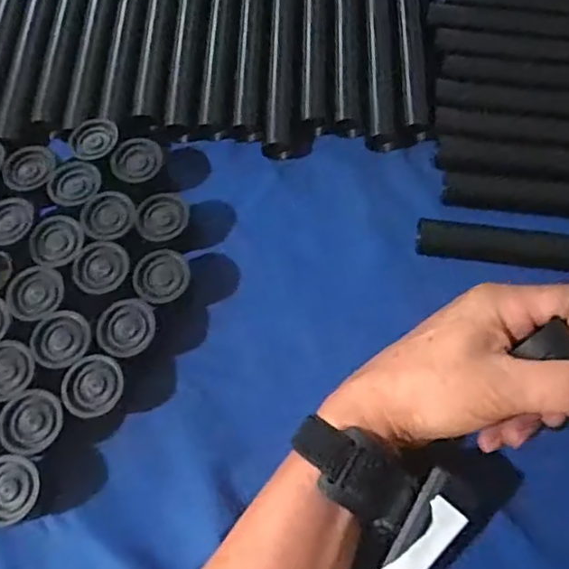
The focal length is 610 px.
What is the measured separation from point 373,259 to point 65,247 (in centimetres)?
20.5

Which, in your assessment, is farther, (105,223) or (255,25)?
(255,25)

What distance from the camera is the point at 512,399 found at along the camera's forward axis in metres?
0.299

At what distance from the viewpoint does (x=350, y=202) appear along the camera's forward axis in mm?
439

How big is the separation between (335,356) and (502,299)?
0.405ft

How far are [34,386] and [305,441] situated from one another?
16.6cm

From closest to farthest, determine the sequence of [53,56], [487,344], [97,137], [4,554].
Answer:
[487,344]
[4,554]
[97,137]
[53,56]

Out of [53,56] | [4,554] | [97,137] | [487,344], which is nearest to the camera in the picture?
[487,344]

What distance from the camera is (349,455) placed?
0.315 metres

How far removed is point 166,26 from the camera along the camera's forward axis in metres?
0.481

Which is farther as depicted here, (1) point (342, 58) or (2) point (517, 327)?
(1) point (342, 58)

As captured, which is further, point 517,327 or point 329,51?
point 329,51

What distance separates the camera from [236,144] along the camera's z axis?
1.496ft

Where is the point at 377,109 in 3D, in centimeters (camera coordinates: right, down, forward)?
(6.9, -13.0, 44.3)

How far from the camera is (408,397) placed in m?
0.317

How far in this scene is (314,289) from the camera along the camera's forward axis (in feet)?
1.375

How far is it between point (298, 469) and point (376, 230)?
178mm

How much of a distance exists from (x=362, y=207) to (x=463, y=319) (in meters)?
0.145

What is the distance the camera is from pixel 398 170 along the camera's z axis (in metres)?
0.445

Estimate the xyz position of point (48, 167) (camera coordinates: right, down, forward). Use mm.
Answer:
(-165, -82, 425)

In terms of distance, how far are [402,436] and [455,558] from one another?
0.285 ft

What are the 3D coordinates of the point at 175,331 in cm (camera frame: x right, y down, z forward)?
(-7.1, 3.0, 40.7)

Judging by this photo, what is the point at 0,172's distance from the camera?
426mm
